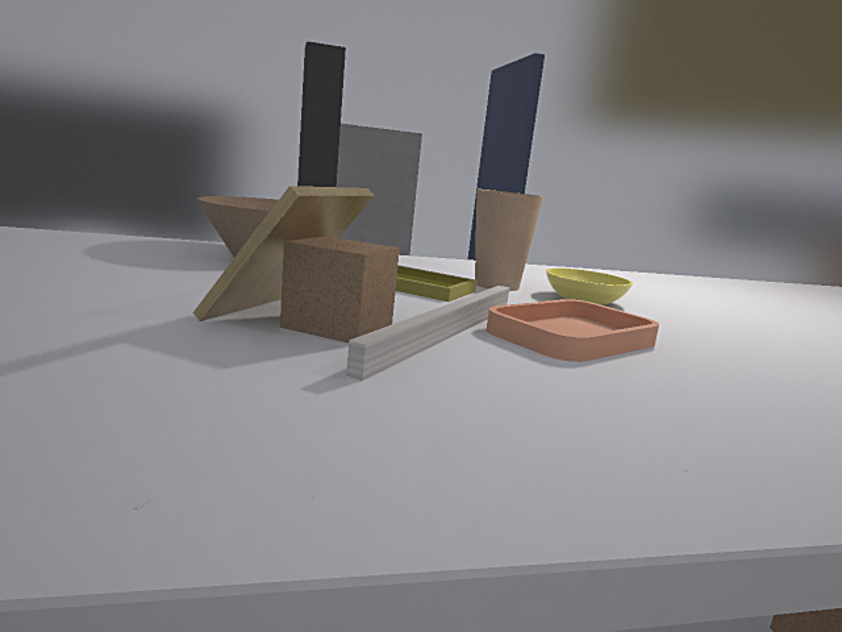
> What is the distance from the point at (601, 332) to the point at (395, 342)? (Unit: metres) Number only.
0.169
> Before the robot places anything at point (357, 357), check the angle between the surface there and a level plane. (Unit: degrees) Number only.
89
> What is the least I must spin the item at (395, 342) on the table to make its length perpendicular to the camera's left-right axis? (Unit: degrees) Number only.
26
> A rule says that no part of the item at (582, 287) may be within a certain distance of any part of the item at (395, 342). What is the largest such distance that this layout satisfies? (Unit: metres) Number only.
0.087
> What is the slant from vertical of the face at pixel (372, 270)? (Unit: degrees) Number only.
0
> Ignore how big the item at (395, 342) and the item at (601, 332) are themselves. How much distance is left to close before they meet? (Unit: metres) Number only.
0.011
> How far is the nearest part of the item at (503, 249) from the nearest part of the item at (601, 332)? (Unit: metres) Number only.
0.110
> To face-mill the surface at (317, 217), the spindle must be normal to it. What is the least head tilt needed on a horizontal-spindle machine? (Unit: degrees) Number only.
38
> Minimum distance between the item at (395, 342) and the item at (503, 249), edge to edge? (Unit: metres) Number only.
0.090
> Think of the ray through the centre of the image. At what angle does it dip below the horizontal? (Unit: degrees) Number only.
14
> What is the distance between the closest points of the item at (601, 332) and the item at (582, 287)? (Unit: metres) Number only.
0.054
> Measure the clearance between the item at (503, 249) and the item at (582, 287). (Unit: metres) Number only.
0.024
